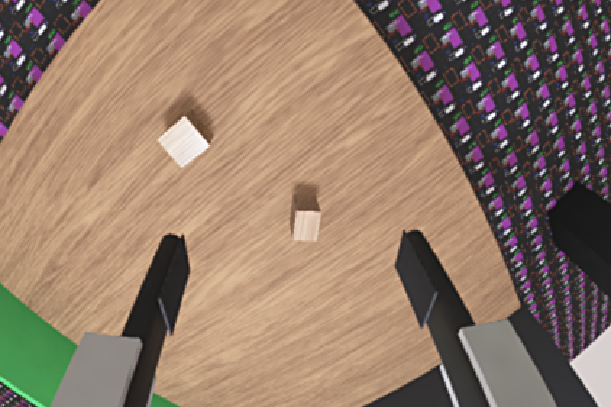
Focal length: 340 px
(1) can u tell if the block @ (186,138) is left or right of gripper
Tell me briefly.
Solution: Left, as far as I can tell.
(2) Quick one: fingertip distance to the block @ (304,217)? Tell me briefly.
Solution: Looks like 25.7 cm.
(3) Left or right: where is the point at (329,26) relative to the jaws? Tell me briefly.
Solution: My answer: right.
(4) Which way is the point at (241,258), left or right of the gripper jaws? Tell me briefly.
Solution: From what I can see, left.
